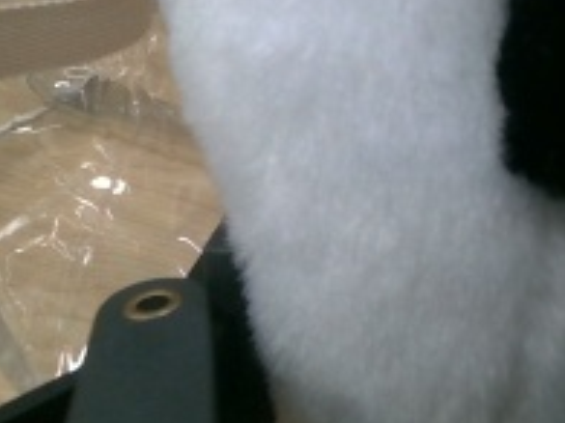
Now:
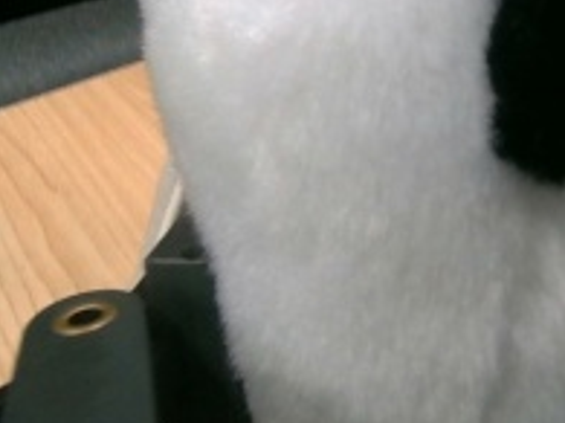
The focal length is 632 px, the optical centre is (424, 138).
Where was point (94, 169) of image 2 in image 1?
out of view
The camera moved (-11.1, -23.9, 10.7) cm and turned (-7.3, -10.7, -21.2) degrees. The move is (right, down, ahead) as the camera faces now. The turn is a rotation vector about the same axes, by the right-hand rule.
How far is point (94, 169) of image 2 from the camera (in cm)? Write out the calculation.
Same point in image 1: out of view, so can't triangulate
Estimated depth ≈ 39.2 cm
